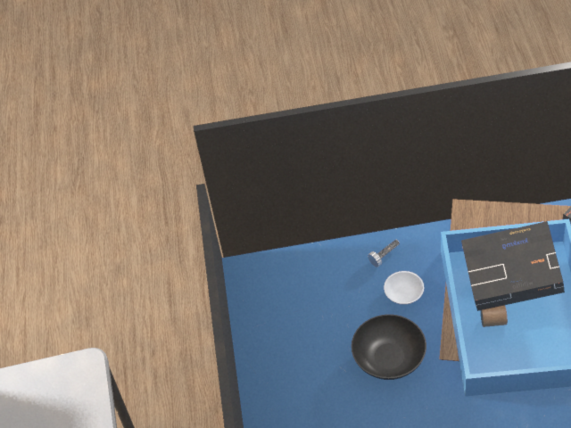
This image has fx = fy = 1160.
1. What's the distance to the box located at (512, 266) from the camera position?
A) 9.3 m B) 17.6 m C) 4.9 m D) 2.6 m
D
2. Are the camera and the bowl located at (403, 287) separated by more than 1 m?
A) No B) Yes
B
3. which of point (541, 385) and point (66, 372) does the camera see from farther away
A) point (541, 385) B) point (66, 372)
B
4. Straight-line distance, the cylinder located at (494, 316) to point (66, 372)?
A) 1.1 m B) 0.5 m
A
5. What is the distance between the camera and the cylinder located at (494, 316)?
A) 2.6 m B) 3.7 m
A
6. What's the camera depth reading for the bolt located at (382, 253)?
A) 0.4 m B) 1.4 m C) 2.8 m D) 0.7 m
C
7. Camera-to-point (514, 322) range?
A) 2.6 m B) 1.6 m
A
